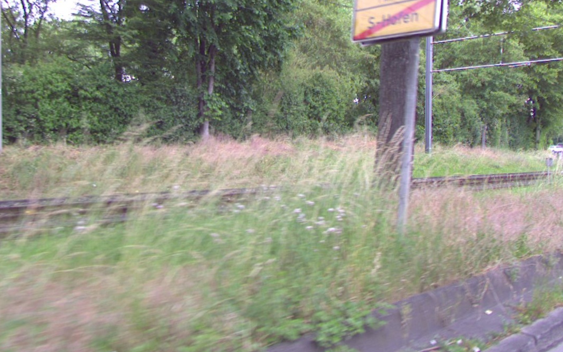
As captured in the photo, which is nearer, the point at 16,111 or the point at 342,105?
the point at 16,111

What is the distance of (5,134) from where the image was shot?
15.9 m

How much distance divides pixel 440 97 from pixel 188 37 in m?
22.3

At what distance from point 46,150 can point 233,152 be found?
694 cm

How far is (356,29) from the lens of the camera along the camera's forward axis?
17.0 feet

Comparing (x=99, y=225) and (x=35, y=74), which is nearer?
(x=99, y=225)

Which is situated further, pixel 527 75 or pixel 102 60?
pixel 527 75

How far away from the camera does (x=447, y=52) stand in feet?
139

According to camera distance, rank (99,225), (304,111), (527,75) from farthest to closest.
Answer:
1. (527,75)
2. (304,111)
3. (99,225)

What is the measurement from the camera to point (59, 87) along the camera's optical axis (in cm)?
1651

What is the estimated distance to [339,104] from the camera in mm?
28213

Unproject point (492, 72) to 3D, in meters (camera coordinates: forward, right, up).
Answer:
(39.55, 15.04, 7.20)

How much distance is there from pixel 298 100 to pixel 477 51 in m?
23.5

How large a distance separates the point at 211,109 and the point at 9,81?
7.61 meters

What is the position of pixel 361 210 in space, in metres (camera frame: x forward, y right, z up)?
(5.03, 0.72, -0.31)

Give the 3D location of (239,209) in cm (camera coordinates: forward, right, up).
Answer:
(485, -40, -30)

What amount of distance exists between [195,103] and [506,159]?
2485cm

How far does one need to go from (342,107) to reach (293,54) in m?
5.45

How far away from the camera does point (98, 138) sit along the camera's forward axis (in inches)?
708

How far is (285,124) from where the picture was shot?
25106 mm

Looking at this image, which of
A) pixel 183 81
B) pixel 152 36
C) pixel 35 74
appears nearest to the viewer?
pixel 35 74

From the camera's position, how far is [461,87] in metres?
37.9

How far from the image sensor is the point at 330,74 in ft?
89.4
